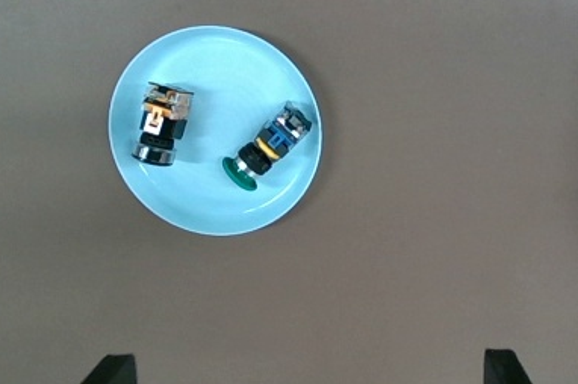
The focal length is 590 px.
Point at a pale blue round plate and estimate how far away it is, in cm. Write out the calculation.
Pixel: (241, 77)
Edge pixels: (138, 54), (291, 207)
Apparent span = √((291 - 138)² + (207 - 54)²) = 216 px
Physical span ≈ 18.6 cm
Distance from the camera = focal length × physical span / apparent span = 590 × 18.6 / 216 = 50.8 cm
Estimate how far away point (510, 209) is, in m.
0.53
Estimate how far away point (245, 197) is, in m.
0.53
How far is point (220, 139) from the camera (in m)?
0.52
